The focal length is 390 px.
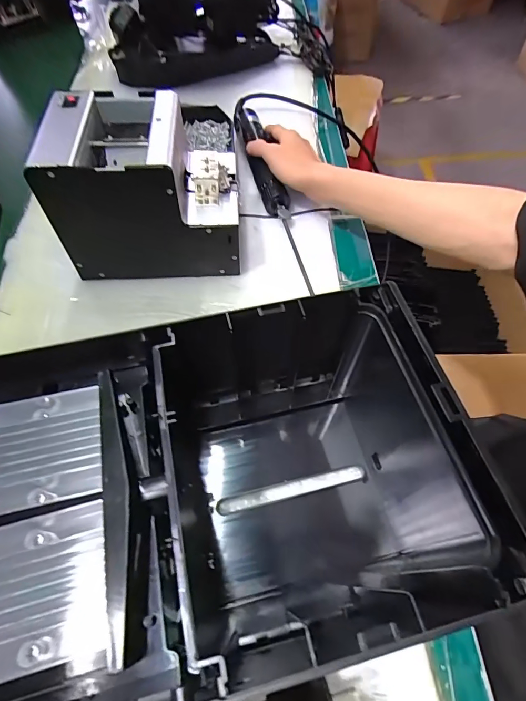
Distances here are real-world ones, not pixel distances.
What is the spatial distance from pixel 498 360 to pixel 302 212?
0.523 meters

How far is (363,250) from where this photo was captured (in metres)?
0.490

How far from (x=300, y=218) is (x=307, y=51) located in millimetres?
403

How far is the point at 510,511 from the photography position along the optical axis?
0.607 ft

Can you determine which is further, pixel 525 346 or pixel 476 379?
pixel 525 346

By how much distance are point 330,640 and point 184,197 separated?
402 millimetres

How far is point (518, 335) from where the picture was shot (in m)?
0.998

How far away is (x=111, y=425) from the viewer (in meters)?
0.225

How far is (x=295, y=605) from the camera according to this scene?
272mm

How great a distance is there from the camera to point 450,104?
201.4 cm

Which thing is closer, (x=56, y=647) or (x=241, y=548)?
(x=56, y=647)

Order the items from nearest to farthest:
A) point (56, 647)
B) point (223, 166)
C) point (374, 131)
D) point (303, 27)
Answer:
1. point (56, 647)
2. point (223, 166)
3. point (303, 27)
4. point (374, 131)

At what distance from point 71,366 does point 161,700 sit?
0.191 meters

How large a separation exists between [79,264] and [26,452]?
0.255 metres

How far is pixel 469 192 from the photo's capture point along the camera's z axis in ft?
1.193

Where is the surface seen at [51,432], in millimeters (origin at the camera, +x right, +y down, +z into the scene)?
(-125, 48, 228)

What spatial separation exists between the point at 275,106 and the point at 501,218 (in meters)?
0.436

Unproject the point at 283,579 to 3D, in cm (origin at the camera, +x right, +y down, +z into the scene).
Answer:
(1.5, 16.9, 28.4)

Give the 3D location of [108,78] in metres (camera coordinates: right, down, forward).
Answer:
(-0.266, -0.467, 0.660)

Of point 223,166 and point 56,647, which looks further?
point 223,166

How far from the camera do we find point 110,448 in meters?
0.219

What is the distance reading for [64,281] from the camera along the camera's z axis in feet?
1.444

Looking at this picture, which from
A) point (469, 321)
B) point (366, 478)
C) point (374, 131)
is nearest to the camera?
point (366, 478)
